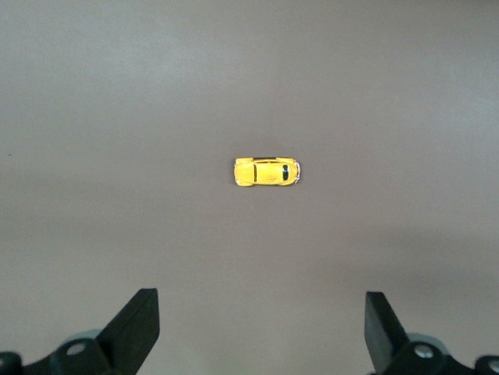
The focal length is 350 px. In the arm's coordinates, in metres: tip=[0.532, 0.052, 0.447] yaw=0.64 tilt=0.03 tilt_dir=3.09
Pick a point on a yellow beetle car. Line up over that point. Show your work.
Yellow beetle car: at (280, 171)
Where the gripper would land: (284, 181)
Error right in the image: about -0.005 m
Error up in the image: about 0.018 m
Image right, in the arm's axes = (cos(yaw), sin(yaw)) = (cos(0.64), sin(0.64)) = (0.802, 0.597)
Image up, in the arm's axes = (-sin(yaw), cos(yaw)) = (-0.597, 0.802)
Move = error right * image right + error up * image up = -0.005 * (0.802, 0.597) + 0.018 * (-0.597, 0.802) = (-0.015, 0.011) m
Target = tip + move = (0.532, 0.052) + (-0.015, 0.011) = (0.517, 0.063) m
Length of the move = sqrt((-0.015)^2 + 0.011^2) = 0.019 m
Lined up before moving (within 0.02 m)? 0.019 < 0.02, so yes
